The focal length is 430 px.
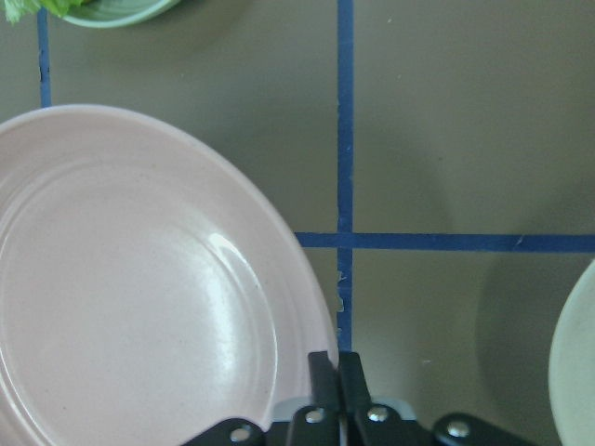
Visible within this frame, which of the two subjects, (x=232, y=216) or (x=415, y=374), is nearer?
(x=232, y=216)

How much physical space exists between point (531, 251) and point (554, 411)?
0.084 m

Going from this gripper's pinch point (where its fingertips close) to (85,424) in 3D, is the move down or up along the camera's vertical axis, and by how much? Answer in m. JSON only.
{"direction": "down", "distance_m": 0.035}

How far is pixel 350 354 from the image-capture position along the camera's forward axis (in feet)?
0.509

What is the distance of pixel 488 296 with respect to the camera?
0.252 meters

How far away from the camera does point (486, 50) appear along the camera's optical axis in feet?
0.794

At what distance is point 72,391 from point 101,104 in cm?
21.5

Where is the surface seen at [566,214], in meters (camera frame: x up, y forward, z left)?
(0.006, 0.236, -0.146)

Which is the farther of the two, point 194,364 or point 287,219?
point 287,219

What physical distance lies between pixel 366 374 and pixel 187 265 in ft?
0.507

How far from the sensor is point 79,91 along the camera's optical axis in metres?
0.332

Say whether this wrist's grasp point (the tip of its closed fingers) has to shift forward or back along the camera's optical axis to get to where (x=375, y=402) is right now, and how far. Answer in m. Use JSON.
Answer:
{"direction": "back", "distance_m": 0.040}

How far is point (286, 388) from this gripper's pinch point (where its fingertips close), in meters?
0.026

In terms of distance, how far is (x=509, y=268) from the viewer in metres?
0.247

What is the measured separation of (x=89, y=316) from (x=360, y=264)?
0.512 ft

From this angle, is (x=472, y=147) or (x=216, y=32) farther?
(x=216, y=32)

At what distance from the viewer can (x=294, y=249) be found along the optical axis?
0.527 ft

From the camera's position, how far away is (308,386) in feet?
0.558

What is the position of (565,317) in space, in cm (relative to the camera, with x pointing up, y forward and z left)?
(-4.7, 21.7, -13.4)

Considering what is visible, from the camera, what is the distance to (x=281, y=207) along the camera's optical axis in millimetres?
288

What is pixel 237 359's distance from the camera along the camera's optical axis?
184 mm

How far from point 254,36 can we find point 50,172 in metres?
0.162

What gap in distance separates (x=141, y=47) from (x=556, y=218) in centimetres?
29.4

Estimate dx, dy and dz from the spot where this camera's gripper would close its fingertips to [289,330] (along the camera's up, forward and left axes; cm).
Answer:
(1.5, 1.2, 1.7)

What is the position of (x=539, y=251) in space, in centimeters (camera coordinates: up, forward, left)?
(-1.5, 24.2, -13.4)

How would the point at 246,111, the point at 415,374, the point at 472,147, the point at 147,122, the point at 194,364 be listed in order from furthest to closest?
the point at 246,111 > the point at 415,374 > the point at 472,147 > the point at 194,364 > the point at 147,122

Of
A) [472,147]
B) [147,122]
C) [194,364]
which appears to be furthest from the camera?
[472,147]
